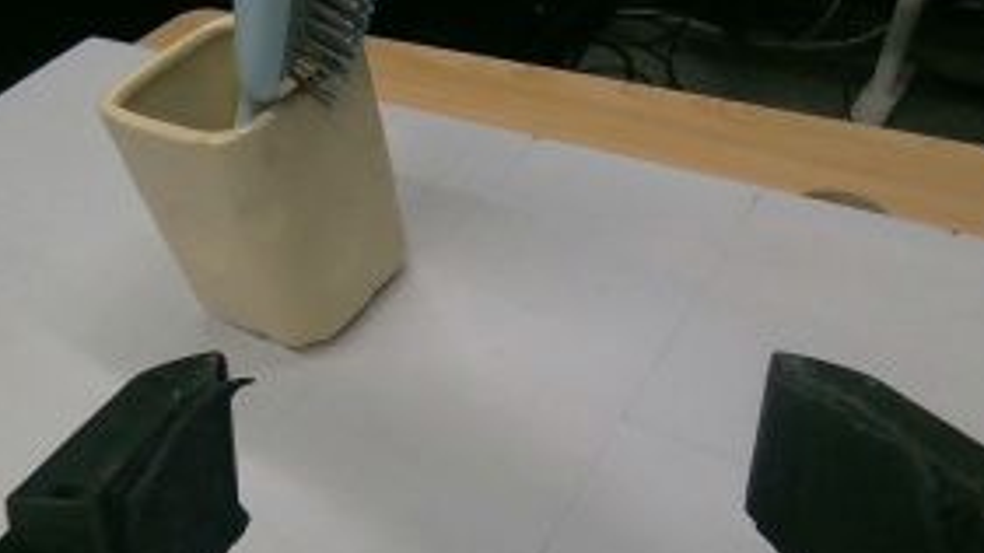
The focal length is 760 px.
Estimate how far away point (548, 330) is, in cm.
31.6
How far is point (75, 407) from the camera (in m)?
0.328
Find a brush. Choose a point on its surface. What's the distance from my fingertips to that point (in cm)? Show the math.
Where the fingertips would meet: pixel (493, 425), depth ≈ 11.2 cm
Brush: pixel (302, 1), depth ≈ 22.5 cm
Forward = object depth - fingertip depth = 22.5 - 11.2 = 11.3 cm
Right of the fingertips ≈ -4.7 cm
Down from the fingertips ≈ -11.9 cm
Total distance = sqrt(forward^2 + right^2 + down^2) = sqrt(11.3^2 + (-4.7)^2 + (-11.9)^2) = 17.1 cm
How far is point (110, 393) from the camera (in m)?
0.331
